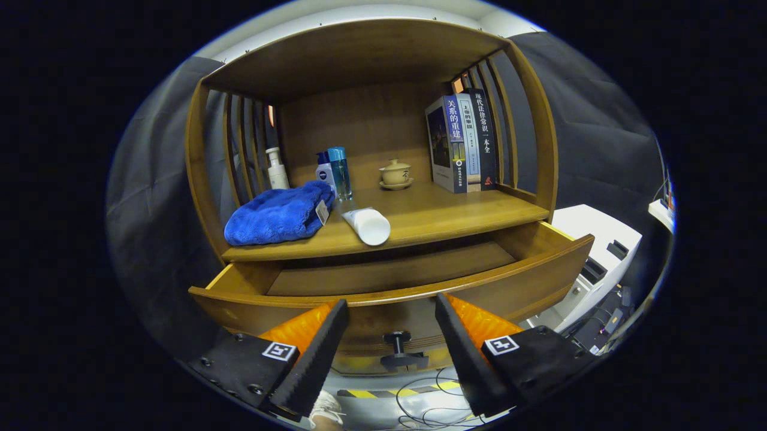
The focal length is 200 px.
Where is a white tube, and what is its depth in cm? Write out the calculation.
Position in the image: (366, 220)
Opposite edges: (356, 233), (380, 213)
Span in the image = √((380 - 356)² + (233 - 213)²) = 31 px
Physical span ≈ 3.7 cm
Depth = focal length × physical span / span in the image = 200 × 3.7 / 31 = 23.9 cm
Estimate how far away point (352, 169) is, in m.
0.536
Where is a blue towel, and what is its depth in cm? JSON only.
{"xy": [278, 219], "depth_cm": 23.8}
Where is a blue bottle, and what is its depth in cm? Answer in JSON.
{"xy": [337, 153], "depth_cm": 41.0}
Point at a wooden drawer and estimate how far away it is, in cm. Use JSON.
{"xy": [507, 255], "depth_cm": 33.3}
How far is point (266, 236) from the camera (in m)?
0.237
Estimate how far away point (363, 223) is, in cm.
22.3
